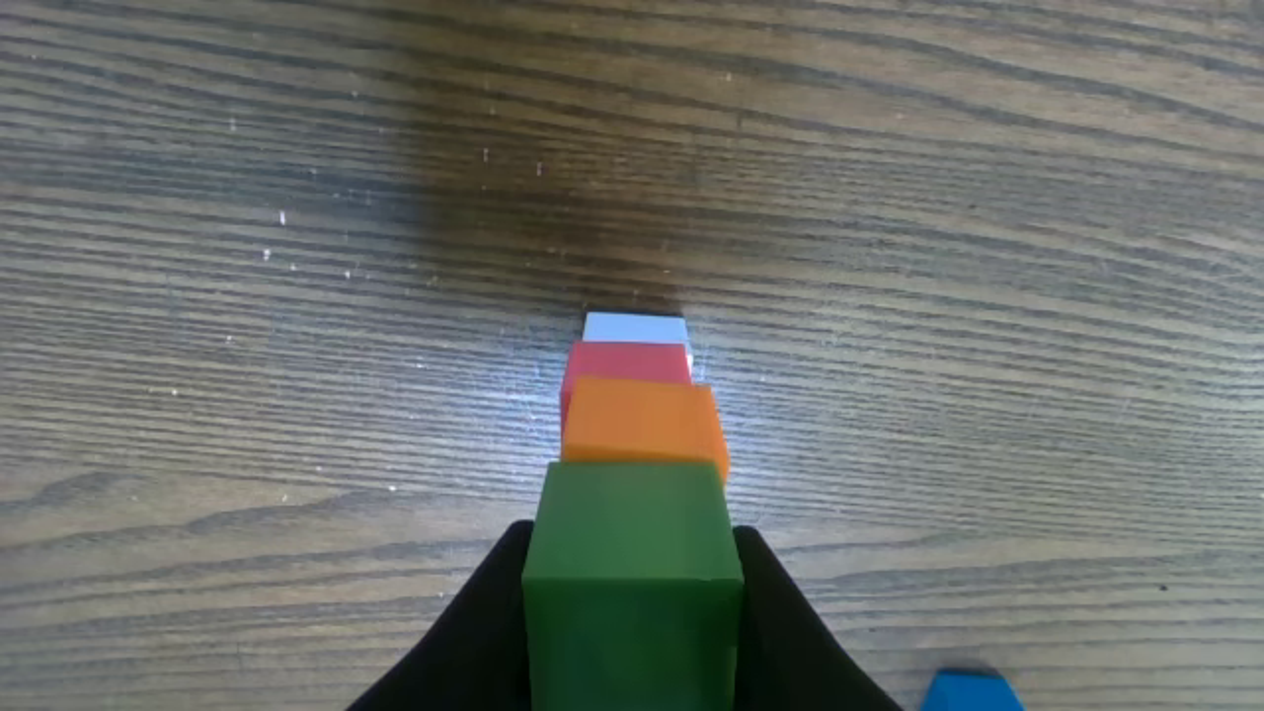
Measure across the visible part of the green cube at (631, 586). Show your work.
Actual size ≈ 2.5 cm
Edge pixels: (524, 586), (741, 586)
Apparent size = 741 - 524 = 217 px
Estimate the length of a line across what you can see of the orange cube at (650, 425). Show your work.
Actual size ≈ 2.4 cm
Edge pixels: (570, 415), (720, 434)
Apparent size = sqrt((720 - 570)^2 + (434 - 415)^2) = 151 px
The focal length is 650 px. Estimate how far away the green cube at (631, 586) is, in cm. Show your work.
Distance = focal length * actual size / apparent size = 650 * 2.5 / 217 = 7.5 cm
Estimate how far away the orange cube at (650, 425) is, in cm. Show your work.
Distance = focal length * actual size / apparent size = 650 * 2.4 / 151 = 10.3 cm
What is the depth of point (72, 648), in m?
0.217
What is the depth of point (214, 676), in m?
0.223
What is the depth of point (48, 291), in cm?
16.9
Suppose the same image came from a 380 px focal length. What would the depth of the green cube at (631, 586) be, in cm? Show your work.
Distance = focal length * actual size / apparent size = 380 * 2.5 / 217 = 4.4 cm
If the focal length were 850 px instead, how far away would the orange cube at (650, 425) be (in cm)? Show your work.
Distance = focal length * actual size / apparent size = 850 * 2.4 / 151 = 13.5 cm
